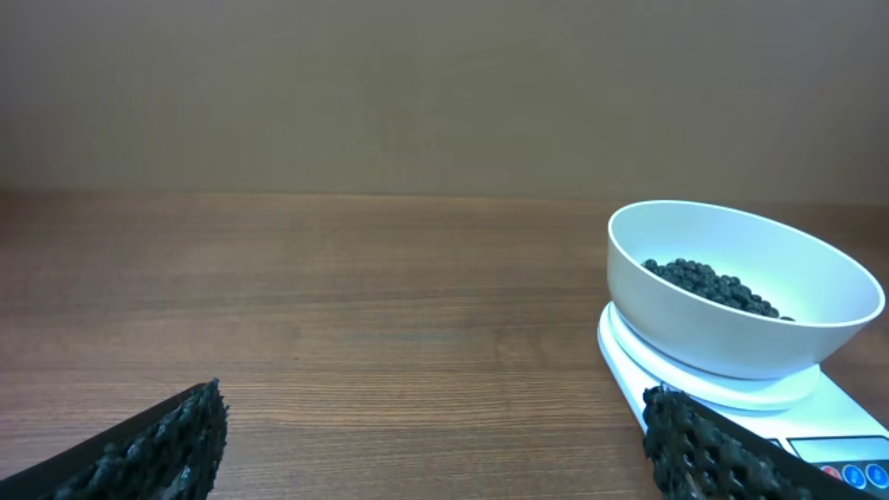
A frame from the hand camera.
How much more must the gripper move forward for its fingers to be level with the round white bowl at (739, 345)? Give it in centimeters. Roughly 14 centimeters ahead of the tips.
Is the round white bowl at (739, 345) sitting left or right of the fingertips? right
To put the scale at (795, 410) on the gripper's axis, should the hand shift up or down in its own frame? To aim directly at the scale at (795, 410), the end effector must shift, in its own frame, down.
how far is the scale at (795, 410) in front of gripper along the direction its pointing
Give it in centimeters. About 15 centimeters along the axis.
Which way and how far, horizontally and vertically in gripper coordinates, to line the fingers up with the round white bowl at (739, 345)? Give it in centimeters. It's 17 centimeters to the right and 9 centimeters down.
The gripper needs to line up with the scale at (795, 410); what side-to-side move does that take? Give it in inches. Approximately 9 inches to the right.
